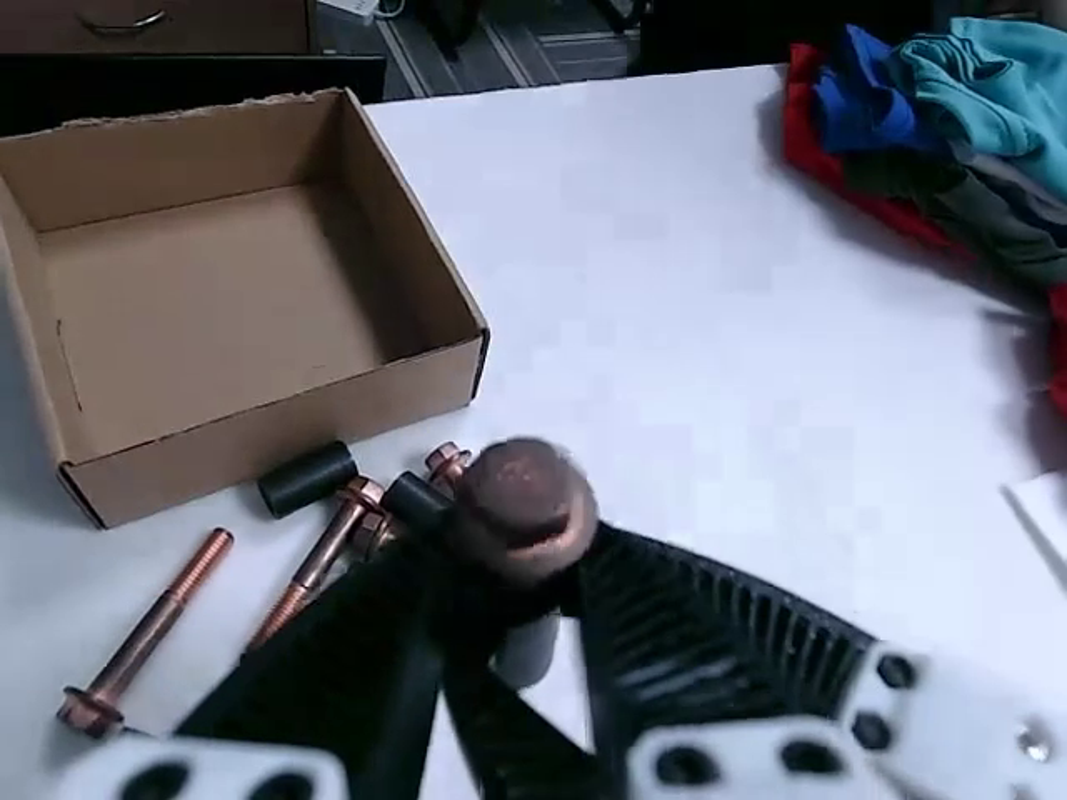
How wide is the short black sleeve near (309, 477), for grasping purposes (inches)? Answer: 0.7 in
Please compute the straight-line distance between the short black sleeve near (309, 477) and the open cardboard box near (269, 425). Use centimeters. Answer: 2.7 cm
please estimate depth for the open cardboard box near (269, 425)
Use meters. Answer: 0.265 m
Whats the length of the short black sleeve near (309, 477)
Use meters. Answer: 0.035 m
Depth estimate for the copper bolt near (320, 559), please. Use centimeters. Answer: 27.4 cm
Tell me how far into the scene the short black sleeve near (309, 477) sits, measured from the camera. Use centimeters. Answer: 28.2 cm
